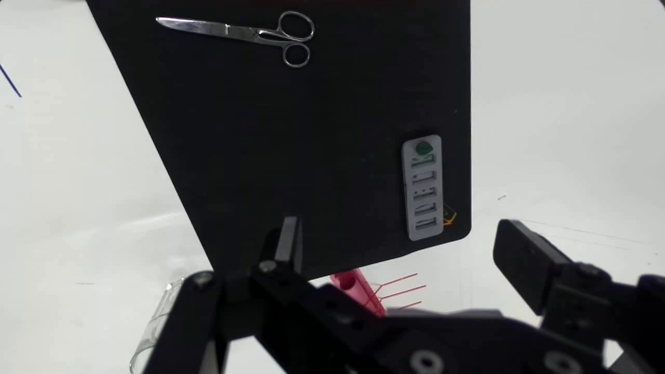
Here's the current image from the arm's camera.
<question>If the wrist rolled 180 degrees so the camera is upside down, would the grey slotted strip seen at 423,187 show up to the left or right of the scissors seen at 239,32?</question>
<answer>left</answer>
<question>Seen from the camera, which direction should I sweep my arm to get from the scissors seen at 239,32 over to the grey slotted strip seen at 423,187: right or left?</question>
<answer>right</answer>
